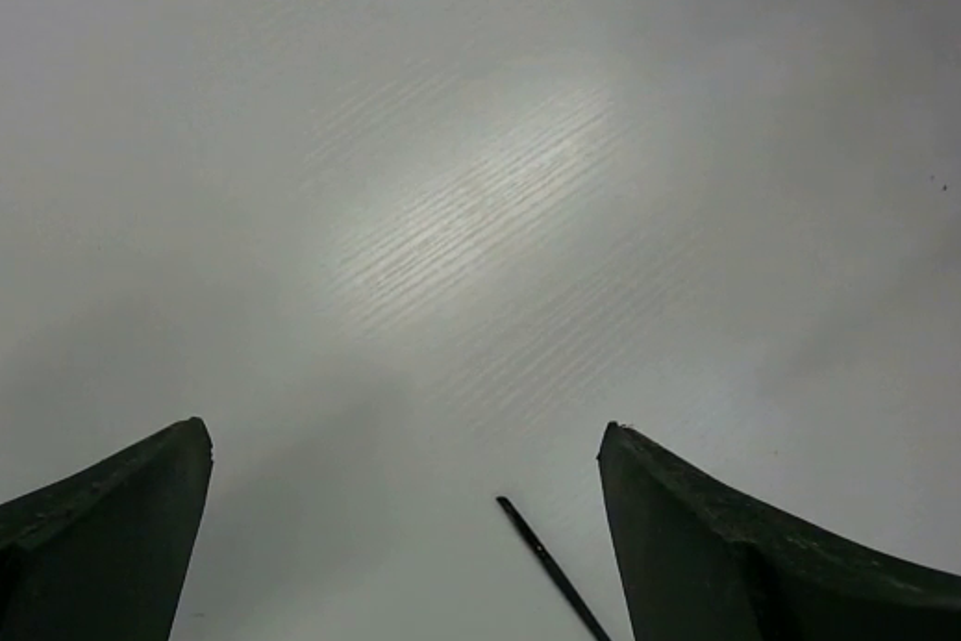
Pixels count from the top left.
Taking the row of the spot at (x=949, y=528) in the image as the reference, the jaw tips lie above it.
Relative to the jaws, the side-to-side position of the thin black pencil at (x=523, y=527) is 5 cm to the right.
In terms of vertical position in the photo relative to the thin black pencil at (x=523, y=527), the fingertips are further up.
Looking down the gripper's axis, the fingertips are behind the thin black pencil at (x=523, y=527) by 7 cm.
